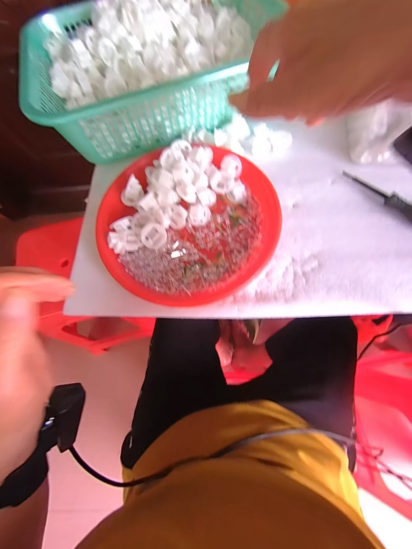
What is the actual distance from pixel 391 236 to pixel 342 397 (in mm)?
312

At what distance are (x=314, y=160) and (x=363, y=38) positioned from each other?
0.907 feet

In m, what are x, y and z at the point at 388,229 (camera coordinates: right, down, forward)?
(0.242, -0.060, 0.307)

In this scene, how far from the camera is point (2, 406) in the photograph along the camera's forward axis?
14.0 centimetres

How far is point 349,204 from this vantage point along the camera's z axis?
1.058ft

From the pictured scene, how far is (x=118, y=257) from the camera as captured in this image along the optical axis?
11.93 inches

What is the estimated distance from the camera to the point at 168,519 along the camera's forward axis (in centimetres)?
20.2

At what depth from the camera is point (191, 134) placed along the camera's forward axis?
0.35m

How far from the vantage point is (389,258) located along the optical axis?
29.7 cm

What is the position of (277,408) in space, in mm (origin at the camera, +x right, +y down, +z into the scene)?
(112, 210, 361)

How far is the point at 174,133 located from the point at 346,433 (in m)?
0.56

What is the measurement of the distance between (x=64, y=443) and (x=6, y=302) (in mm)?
205

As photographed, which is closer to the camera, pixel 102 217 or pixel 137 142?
pixel 102 217

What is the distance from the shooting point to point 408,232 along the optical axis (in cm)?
30.2

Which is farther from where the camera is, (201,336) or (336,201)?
(201,336)

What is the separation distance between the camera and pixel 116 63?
36.3 centimetres

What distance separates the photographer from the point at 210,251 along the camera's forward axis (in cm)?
30.8

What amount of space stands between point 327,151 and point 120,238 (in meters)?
0.33

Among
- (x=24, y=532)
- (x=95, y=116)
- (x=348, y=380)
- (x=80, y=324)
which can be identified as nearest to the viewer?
(x=24, y=532)

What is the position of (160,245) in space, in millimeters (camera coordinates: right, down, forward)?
(-60, -39, 306)

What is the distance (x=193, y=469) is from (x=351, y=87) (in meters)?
0.35

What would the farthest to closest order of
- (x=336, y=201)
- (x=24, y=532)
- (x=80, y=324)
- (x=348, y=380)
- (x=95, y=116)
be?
1. (x=80, y=324)
2. (x=348, y=380)
3. (x=336, y=201)
4. (x=95, y=116)
5. (x=24, y=532)

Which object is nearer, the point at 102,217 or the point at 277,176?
the point at 102,217
